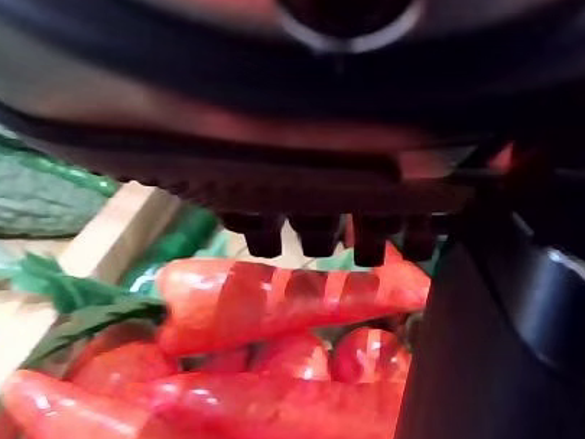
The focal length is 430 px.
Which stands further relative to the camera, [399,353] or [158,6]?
[399,353]

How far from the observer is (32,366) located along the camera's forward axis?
0.473 feet

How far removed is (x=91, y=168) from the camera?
0.069 m

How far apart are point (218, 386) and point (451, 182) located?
0.107 metres

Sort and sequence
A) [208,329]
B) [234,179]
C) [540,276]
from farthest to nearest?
[208,329] → [234,179] → [540,276]

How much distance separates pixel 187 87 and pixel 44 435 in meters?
0.119

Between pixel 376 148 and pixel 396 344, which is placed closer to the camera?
pixel 376 148

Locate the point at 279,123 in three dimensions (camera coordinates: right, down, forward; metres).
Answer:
(-0.001, -0.011, 0.052)

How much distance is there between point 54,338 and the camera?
150 millimetres

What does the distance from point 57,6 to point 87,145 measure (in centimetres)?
1.9

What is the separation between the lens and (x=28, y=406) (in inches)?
5.02

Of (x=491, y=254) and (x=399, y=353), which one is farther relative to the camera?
(x=399, y=353)

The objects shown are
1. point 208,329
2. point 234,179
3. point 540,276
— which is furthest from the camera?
point 208,329

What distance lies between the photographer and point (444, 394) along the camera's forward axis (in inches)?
2.25

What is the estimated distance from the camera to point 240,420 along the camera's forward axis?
0.422ft

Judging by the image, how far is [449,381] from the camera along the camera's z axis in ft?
0.184

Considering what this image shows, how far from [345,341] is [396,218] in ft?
0.349

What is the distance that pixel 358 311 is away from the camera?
0.174m

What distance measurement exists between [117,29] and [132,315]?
129 mm

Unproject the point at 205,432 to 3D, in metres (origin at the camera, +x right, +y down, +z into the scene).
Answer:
(-0.026, 0.064, 0.125)

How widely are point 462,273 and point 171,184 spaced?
0.046 m

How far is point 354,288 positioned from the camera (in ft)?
0.580

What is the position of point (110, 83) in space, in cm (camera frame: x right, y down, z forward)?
(-1.9, -1.4, 5.2)
